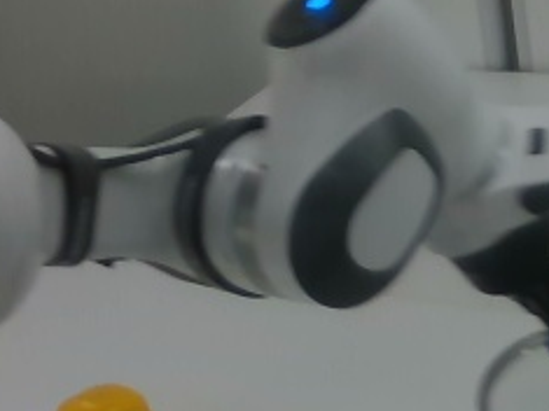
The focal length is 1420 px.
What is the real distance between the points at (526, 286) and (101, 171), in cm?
27.4
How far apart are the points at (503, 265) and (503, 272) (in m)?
0.006
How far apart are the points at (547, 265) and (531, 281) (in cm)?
1.5
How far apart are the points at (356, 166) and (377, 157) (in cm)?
1.3
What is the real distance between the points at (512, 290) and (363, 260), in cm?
16.7
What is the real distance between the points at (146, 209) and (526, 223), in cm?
22.9
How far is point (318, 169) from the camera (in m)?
0.74
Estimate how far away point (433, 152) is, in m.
0.79
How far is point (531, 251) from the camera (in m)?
0.88
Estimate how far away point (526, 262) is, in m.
0.89
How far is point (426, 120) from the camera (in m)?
0.79
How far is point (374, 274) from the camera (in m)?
0.77
